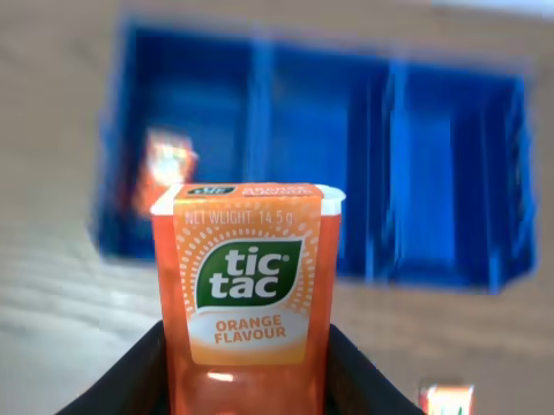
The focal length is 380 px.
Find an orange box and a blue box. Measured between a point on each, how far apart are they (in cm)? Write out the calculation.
Orange box: at (248, 235), depth ≈ 7.3 cm
Blue box: at (402, 130), depth ≈ 25.3 cm
Offset in the image plane ≈ 12.3 cm
Depth offset = 25.3 - 7.3 = 18.0 cm
Total distance = sqrt(offset in the image plane^2 + depth offset^2) = sqrt(12.3^2 + 18.0^2) = 21.8 cm
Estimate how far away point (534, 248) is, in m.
0.251
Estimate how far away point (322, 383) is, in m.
0.068
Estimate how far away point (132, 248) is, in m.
0.278
